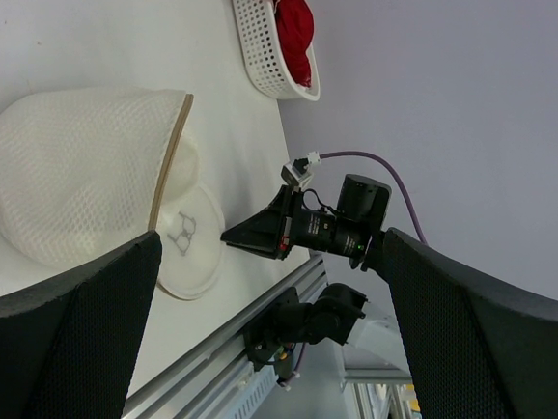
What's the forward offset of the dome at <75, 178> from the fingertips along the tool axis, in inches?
4.4 in in the pointing direction.

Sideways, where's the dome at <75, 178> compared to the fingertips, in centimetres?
Should be 15.1 cm to the left.

